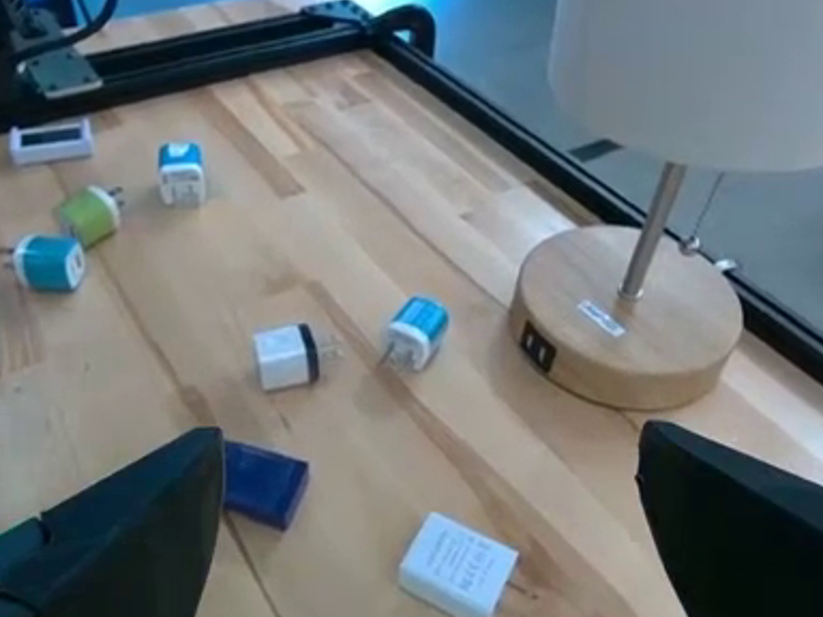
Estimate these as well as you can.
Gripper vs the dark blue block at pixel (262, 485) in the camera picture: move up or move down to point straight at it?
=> Down.
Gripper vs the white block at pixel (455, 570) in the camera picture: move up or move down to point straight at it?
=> Down.
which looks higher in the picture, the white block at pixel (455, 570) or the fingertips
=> The fingertips.
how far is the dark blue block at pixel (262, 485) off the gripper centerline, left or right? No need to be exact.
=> 3 in to the left.
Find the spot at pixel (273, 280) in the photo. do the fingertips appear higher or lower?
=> Lower.
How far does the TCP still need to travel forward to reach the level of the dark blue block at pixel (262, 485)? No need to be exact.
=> About 8 in.
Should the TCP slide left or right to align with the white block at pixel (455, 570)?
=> Right.
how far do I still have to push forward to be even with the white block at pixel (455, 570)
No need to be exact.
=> About 7 in.
